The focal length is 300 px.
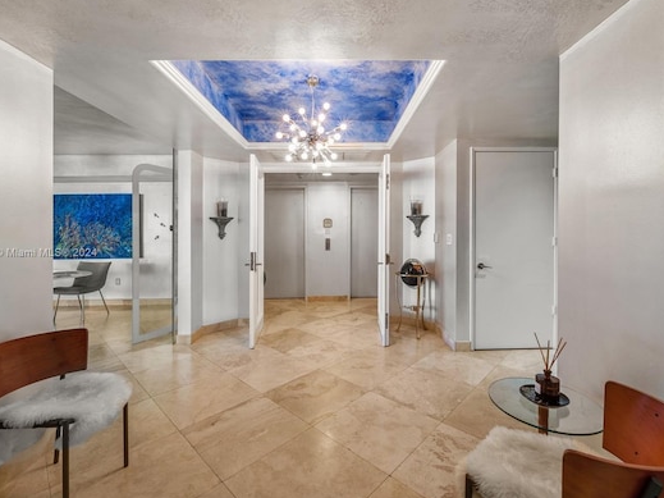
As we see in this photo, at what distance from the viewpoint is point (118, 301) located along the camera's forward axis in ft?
17.7

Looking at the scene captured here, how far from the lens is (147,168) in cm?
401

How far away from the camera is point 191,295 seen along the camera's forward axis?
3850 millimetres

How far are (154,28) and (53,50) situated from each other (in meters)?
0.70

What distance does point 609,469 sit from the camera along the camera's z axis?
71 cm

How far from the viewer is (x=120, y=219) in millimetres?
5330

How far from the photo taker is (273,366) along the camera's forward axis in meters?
3.08

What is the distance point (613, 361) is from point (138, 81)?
10.7 feet

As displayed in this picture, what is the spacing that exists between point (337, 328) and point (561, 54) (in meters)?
3.69

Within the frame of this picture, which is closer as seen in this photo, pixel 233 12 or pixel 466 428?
pixel 233 12

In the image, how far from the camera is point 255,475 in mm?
1674

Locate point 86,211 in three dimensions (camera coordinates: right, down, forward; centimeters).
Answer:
(-414, -61, 532)

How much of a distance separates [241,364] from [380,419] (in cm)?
162

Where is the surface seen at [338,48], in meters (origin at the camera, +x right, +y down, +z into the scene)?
(0.04, -1.13, 1.73)

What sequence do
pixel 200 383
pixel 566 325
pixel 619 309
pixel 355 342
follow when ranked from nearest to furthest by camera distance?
1. pixel 619 309
2. pixel 566 325
3. pixel 200 383
4. pixel 355 342

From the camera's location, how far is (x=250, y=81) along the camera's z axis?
2.90m

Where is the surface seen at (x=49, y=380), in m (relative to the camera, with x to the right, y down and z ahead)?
(-1.77, 0.83, 1.96)

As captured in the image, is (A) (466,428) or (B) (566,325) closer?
(B) (566,325)

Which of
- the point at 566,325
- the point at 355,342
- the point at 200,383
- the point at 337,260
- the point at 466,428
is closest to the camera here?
the point at 566,325

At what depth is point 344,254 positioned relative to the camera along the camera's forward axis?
610cm

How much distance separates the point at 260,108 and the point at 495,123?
2465 mm

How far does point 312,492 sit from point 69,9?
2.62 metres
